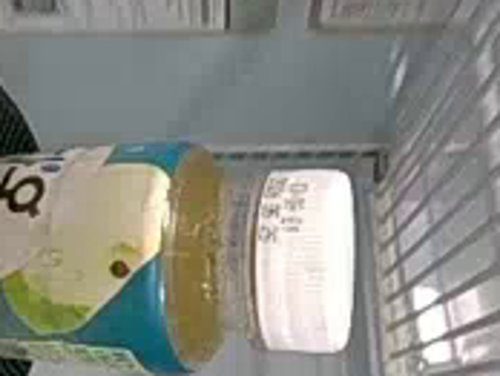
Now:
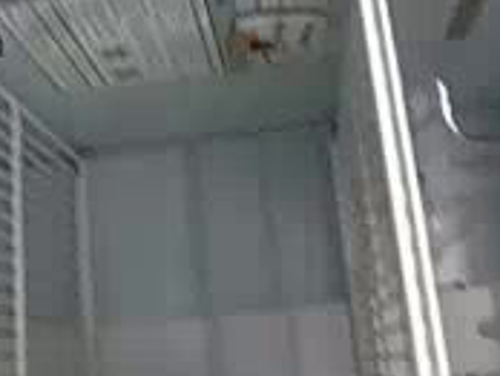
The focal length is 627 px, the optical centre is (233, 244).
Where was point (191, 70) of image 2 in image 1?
[162, 19]
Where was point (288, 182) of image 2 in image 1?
hidden
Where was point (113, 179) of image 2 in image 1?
hidden
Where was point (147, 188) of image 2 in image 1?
hidden
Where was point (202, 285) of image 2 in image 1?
out of view
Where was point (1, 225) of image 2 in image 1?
out of view
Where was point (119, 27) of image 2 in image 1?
out of view
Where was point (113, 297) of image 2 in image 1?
out of view
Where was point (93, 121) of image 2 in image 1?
out of view
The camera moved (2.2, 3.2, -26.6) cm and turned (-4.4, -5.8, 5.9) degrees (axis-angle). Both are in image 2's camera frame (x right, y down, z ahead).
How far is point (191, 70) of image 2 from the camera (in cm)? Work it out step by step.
Same point in image 1: (162, 19)
Lens distortion: small
With the camera's turn undone = (162, 19) rotated by (4.4, 5.8, -5.9) degrees = (199, -29)
Shift in y = -29 - 70 = -99 px
Pixels from centre = -29 - 244 = -273 px
Depth = (focal length * move down - pixels from centre * move ahead) / shift = (627 * 3.2 - (-273) * (-26.6)) / (-99) = (2006.4 - 7261.8) / (-99) = -5255.4 / (-99) = 53.1 cm
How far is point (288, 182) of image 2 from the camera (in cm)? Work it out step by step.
Same point in image 1: hidden, so can't triangulate
Estimated depth: about 67.3 cm
